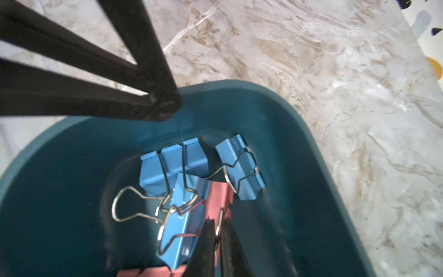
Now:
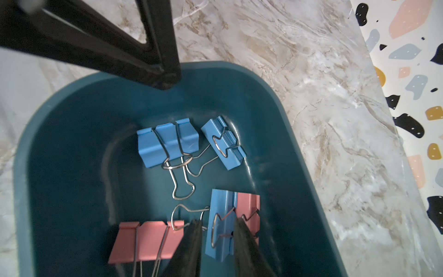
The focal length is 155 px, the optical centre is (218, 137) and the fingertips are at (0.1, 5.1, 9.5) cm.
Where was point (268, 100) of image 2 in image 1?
[287, 119]
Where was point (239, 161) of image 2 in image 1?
[255, 192]
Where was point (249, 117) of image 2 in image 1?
[267, 139]
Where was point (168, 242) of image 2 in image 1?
out of view
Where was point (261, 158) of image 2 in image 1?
[283, 186]
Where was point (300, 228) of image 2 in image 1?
out of view
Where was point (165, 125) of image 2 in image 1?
[171, 147]
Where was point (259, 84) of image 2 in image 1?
[275, 101]
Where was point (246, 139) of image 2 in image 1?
[265, 165]
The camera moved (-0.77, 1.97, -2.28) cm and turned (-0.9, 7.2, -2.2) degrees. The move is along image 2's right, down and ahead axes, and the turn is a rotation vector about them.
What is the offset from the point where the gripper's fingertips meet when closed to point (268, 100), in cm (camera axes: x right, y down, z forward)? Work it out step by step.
In image 1: (287, 119)
Lens distortion: small, but non-square pixels can throw off triangulation
Depth ≈ 13.1 cm
Right of the camera ≈ 4.2 cm
Down from the camera ≈ -2.9 cm
Offset = (right, down, depth) − fingertips = (4.2, -2.9, 13.1) − (0.1, 5.1, 9.5) = (4.1, -8.0, 3.6) cm
Is that point where the fingertips would close? no
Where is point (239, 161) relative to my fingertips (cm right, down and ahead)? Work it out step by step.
In image 1: (255, 192)
Lens distortion: small
Without the rotation = (255, 192) rotated by (0.9, -7.2, 2.2) degrees = (233, 189)
Parallax in y = 189 − 161 = 28 px
Pixels from centre = 189 − 137 = 52 px
Depth = (focal length × move down − pixels from centre × move ahead) ÷ parallax = (155 × 1.97 − 52 × (-2.28)) ÷ 28 = (305.35 − (-118.56)) ÷ 28 = 423.91 ÷ 28 = 15.1 cm
Right of the camera ≈ 2.1 cm
Down from the camera ≈ 2.1 cm
Offset = (right, down, depth) − fingertips = (2.1, 2.1, 15.1) − (0.1, 5.1, 9.5) = (2.0, -3.0, 5.6) cm
Is that point where the fingertips would close? no
